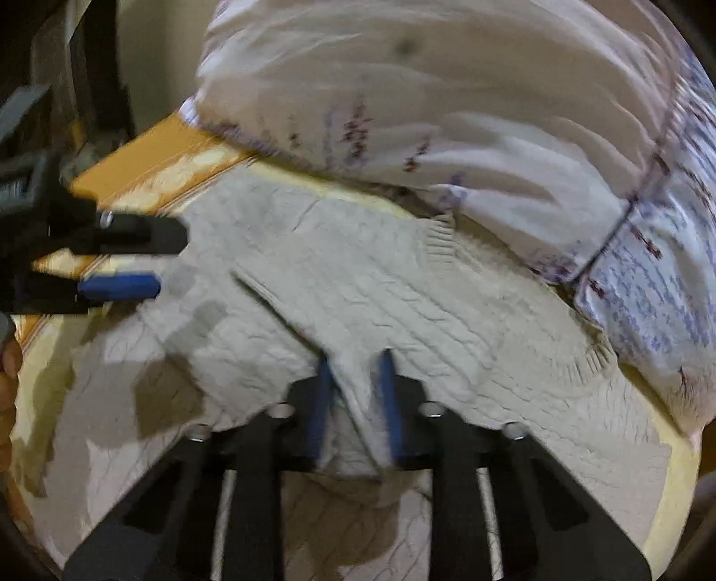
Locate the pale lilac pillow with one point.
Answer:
[448, 112]

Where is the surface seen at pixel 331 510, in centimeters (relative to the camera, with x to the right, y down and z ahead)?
(-1.2, 10.4, 10.2)

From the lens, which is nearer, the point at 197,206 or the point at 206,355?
the point at 206,355

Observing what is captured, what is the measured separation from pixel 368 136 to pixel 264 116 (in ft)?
0.34

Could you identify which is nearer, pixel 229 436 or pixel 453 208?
pixel 229 436

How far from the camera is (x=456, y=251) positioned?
19.8cm

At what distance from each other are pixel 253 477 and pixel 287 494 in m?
0.08

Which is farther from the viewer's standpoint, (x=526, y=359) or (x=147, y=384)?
(x=526, y=359)

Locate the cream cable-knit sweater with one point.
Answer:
(403, 304)

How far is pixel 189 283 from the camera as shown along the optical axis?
15.0 cm

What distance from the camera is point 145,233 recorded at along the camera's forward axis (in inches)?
3.34

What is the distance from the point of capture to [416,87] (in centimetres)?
14.8

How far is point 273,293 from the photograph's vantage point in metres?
0.15

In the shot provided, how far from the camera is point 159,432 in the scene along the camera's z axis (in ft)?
0.34

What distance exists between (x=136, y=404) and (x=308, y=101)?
0.24m

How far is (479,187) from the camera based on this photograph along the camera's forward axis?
0.18 meters

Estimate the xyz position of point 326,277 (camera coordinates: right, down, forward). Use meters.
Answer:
(-0.019, -0.010, 0.169)

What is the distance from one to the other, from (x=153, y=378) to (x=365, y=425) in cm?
11.8

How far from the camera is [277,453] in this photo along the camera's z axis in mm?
63
